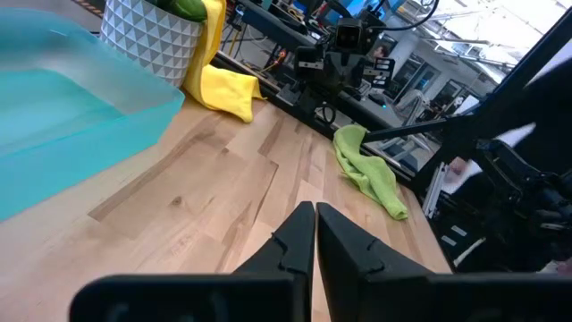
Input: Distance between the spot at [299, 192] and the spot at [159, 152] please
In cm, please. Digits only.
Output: 16.3
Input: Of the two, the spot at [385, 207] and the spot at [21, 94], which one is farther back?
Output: spot at [385, 207]
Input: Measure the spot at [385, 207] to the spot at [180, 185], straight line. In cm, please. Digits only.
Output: 30.9
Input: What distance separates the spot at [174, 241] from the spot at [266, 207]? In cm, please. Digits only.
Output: 10.4
